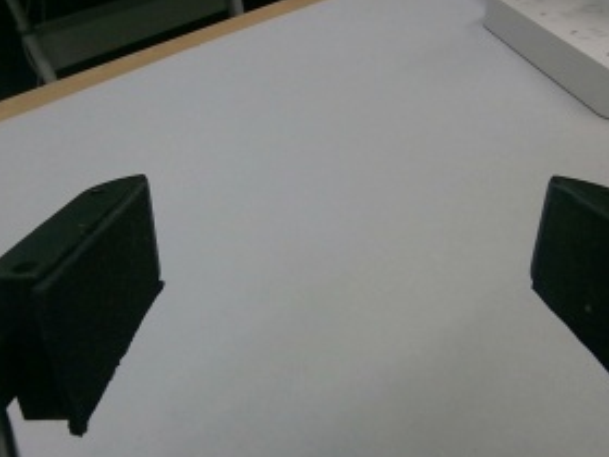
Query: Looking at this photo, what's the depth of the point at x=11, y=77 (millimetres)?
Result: About 1581 mm from the camera.
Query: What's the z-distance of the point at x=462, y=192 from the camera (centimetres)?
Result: It's about 27.2 cm away.
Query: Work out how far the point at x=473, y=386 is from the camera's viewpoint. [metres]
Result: Estimated at 0.185 m.
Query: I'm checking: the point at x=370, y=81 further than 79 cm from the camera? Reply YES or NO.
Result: NO
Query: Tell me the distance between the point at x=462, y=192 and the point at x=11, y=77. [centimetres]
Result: Roughly 175.9 cm.
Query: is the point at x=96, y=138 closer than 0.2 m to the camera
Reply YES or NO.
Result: NO
